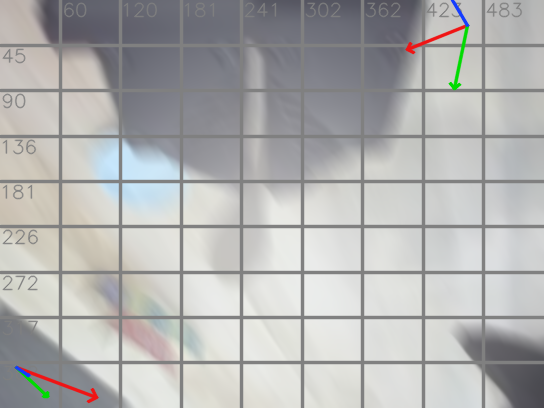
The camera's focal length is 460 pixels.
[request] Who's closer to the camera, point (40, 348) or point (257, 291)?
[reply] Looks like point (257, 291).
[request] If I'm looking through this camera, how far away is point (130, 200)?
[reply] Looks like 407 millimeters.
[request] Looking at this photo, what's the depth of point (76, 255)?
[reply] Approximately 468 millimeters.
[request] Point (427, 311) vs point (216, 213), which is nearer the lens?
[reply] Point (216, 213) is the nearer one.
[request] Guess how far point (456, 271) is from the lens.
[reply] About 488 millimeters from the camera.
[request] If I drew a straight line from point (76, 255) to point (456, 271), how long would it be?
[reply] About 399 millimeters.
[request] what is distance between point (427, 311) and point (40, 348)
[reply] ~2187 millimeters
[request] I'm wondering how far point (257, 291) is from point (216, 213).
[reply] Approximately 123 millimeters.
